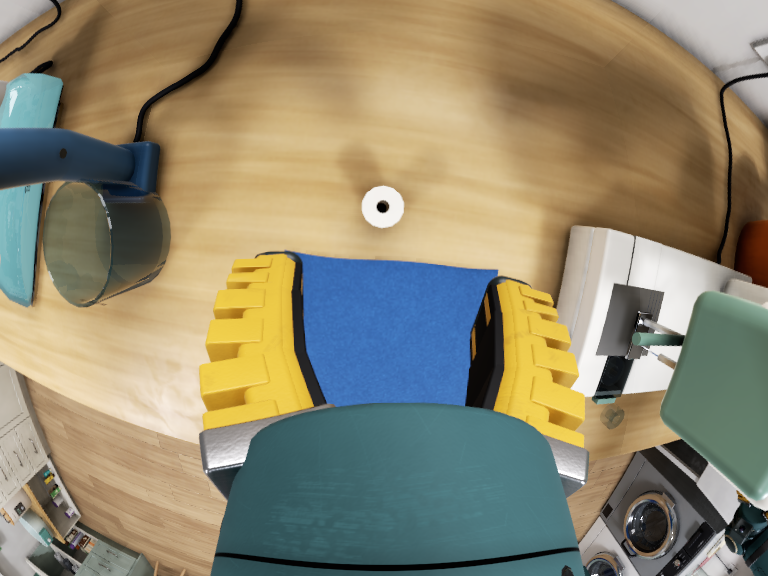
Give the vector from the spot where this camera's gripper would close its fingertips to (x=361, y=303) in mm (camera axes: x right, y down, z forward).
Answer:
(-22, 4, 147)

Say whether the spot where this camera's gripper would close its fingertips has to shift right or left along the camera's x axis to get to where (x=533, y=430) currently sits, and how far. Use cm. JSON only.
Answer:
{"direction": "right", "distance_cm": 2.2}

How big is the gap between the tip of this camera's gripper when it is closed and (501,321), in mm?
39

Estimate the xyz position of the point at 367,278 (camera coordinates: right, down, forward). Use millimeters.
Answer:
(-13, -8, 260)

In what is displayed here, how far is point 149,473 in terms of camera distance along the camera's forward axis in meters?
1.35

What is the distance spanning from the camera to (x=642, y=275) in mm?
209

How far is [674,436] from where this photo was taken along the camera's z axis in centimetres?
33.5

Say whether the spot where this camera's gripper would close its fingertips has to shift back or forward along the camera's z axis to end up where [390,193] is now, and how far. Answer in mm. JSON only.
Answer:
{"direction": "forward", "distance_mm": 90}

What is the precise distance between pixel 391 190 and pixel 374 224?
2.5 cm

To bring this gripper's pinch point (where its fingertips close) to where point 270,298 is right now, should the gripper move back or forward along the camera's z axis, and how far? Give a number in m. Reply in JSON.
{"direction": "back", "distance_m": 0.030}

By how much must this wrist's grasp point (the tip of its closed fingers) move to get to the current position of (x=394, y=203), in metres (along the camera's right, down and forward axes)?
(0.003, -0.064, 0.091)

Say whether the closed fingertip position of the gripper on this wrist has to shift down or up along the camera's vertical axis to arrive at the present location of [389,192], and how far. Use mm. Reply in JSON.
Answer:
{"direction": "up", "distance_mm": 71}

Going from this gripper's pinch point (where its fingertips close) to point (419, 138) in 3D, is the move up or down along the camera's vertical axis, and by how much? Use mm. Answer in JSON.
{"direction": "up", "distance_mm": 127}

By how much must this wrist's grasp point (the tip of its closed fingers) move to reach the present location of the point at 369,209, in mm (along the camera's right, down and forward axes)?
(-13, -60, 91)

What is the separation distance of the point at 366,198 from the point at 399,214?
0.079 feet

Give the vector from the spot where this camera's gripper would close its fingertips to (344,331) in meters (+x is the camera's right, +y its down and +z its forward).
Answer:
(-0.036, 0.028, 0.152)

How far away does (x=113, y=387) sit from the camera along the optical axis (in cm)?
27.8

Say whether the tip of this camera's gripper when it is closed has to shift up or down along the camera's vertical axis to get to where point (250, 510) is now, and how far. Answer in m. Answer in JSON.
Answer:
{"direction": "down", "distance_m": 0.022}

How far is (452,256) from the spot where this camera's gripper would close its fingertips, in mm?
156

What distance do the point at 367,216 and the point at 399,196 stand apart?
0.03 m
